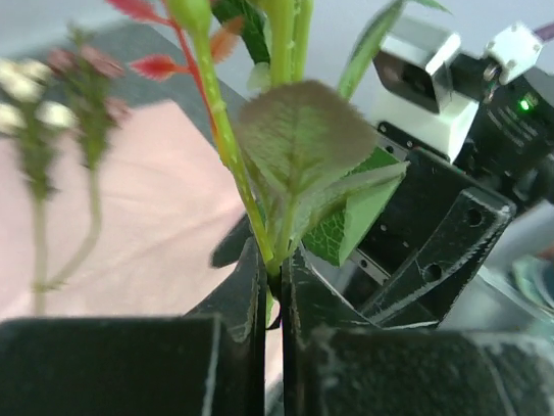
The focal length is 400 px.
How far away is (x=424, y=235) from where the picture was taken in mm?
221

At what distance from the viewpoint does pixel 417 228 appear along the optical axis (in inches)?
8.80

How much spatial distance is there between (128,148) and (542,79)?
0.626 metres

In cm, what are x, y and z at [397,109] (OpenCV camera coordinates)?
(7.0, -5.7, 23.0)

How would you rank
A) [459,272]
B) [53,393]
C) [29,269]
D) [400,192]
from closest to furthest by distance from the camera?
1. [53,393]
2. [459,272]
3. [400,192]
4. [29,269]

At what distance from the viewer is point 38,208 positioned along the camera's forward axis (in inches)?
22.56

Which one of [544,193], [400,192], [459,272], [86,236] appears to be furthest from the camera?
[86,236]

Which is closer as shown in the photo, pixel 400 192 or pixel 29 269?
pixel 400 192

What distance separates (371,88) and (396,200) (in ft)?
2.078

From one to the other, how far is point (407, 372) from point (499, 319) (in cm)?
95.1

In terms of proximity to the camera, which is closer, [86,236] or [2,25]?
[86,236]

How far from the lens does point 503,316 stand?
0.845m

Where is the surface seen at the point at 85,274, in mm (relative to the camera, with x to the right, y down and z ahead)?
(-263, 91, 549)

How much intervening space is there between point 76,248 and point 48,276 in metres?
0.052

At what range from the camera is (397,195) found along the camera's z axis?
0.751 ft

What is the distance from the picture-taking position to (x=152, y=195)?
665mm

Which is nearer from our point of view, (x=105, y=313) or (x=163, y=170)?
(x=105, y=313)

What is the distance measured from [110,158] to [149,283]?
0.767 ft

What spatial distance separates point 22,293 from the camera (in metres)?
0.504

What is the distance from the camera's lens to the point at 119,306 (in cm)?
54.4

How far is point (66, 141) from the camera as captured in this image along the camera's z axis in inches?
25.82

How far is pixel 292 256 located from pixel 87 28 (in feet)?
3.014

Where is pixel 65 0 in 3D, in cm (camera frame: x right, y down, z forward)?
(-40.7, -39.9, 75.4)
